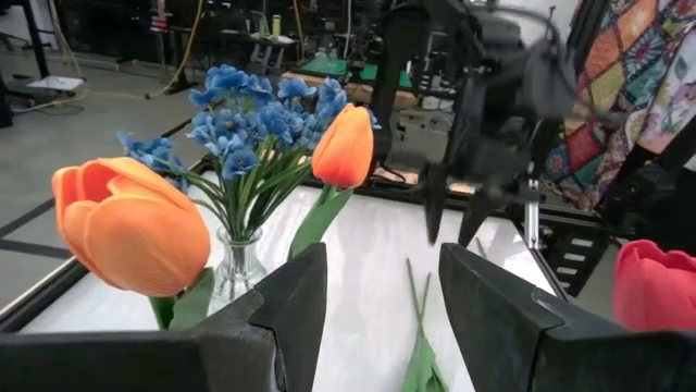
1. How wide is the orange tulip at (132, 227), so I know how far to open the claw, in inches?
Approximately 1.2 inches.
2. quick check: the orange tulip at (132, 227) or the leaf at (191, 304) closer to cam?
The orange tulip.
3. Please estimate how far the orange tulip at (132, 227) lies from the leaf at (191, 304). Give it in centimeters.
Looks like 5.2 centimeters.
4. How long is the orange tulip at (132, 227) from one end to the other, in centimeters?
My estimate is 4.5 centimeters.
